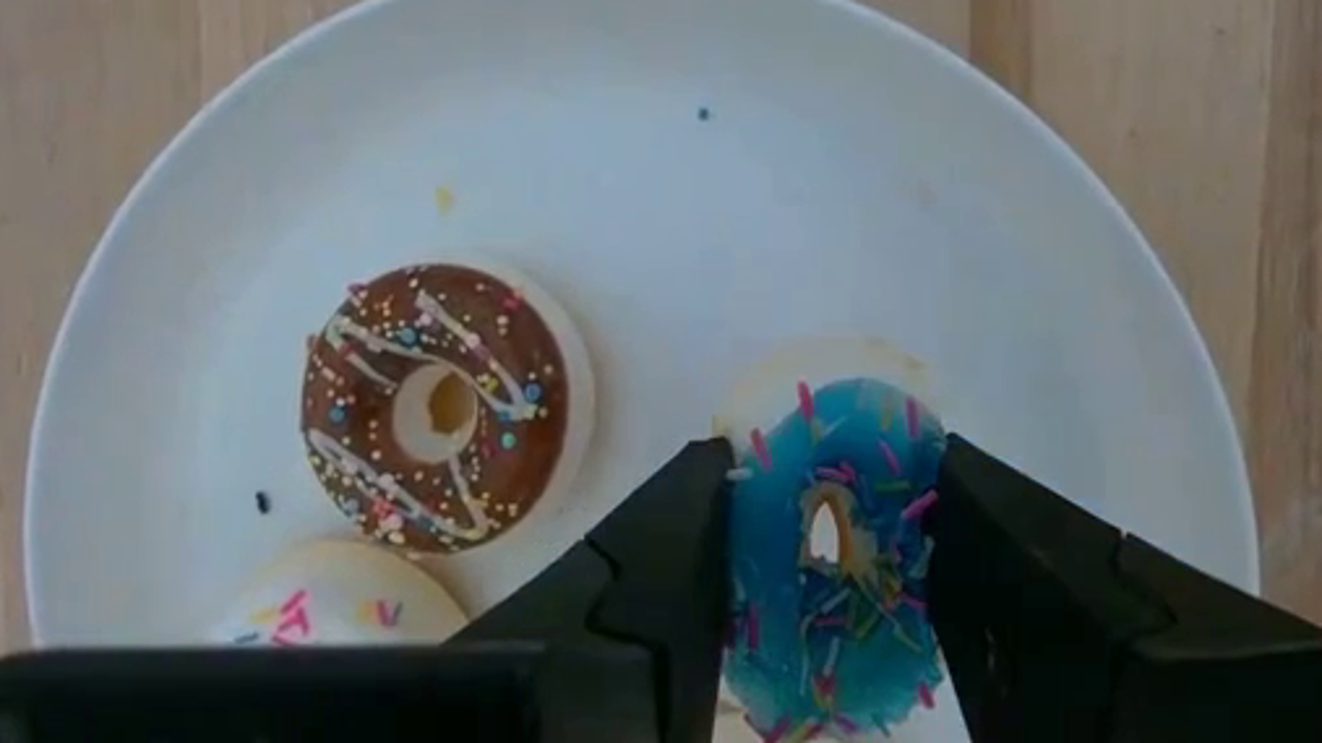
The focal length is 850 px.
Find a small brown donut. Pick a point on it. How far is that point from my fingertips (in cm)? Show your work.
Where the fingertips would meet: at (814, 456), depth ≈ 11.0 cm
Small brown donut: at (444, 428), depth ≈ 13.3 cm
Forward = object depth − fingertip depth = 13.3 − 11.0 = 2.3 cm
Right of the fingertips ≈ -5.6 cm
Down from the fingertips ≈ 0.0 cm
Distance = √(forward² + right² + down²) = √(2.3² + (-5.6)² + 0.0²) = 6.1 cm
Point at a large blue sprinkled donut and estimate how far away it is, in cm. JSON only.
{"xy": [830, 660], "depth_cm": 9.6}
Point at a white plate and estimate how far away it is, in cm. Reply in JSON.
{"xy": [744, 168], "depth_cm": 14.1}
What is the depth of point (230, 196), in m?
0.140
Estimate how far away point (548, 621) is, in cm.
6.2
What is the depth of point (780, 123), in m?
0.139
